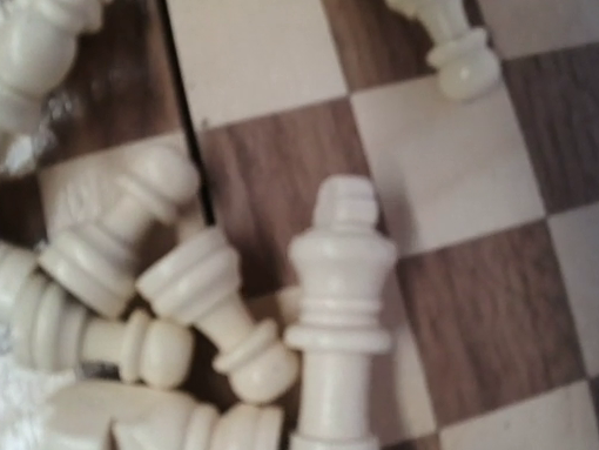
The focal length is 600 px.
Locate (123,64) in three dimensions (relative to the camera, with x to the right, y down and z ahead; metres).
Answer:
(-0.032, -0.029, 0.106)

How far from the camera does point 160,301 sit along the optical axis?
0.284 ft

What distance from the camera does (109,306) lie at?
89 millimetres

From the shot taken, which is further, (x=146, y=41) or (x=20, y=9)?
(x=146, y=41)

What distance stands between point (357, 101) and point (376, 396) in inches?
2.05

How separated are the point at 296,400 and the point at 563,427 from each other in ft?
0.160

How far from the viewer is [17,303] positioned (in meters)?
0.087

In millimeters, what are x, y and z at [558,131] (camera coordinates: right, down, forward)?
(49, -18, 107)

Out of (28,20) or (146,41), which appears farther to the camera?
(146,41)

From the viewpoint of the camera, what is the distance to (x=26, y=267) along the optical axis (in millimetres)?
91

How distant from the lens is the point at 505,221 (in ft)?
0.343

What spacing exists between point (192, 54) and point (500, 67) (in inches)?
2.28

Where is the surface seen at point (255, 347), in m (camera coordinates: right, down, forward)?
(-0.007, 0.019, 0.091)

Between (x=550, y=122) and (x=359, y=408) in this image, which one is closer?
(x=359, y=408)

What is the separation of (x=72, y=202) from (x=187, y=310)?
0.108 feet

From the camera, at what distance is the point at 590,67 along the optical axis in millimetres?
108

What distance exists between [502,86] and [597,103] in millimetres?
20

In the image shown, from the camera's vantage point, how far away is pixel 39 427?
0.099 meters

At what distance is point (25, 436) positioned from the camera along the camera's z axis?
9.9 cm

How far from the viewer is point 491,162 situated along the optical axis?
0.347 feet

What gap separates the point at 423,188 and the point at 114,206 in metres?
0.053
